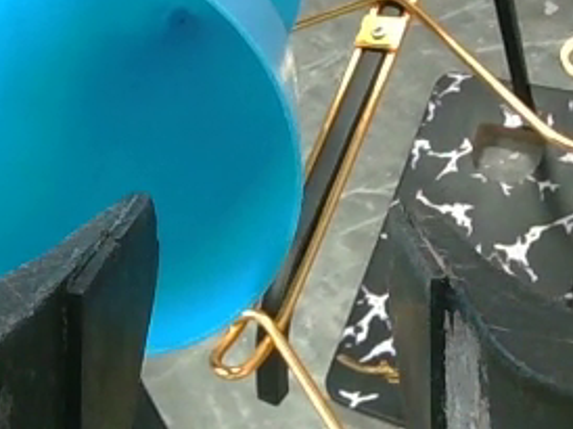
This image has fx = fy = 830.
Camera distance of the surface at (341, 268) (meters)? 0.617 meters.
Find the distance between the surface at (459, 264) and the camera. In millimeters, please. 108 millimeters.
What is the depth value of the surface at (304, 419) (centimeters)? 58.4 centimeters.
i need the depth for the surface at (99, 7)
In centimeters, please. 19.7 centimeters.
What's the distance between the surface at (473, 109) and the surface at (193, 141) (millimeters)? 438 millimeters.
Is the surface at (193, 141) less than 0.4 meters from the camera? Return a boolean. True
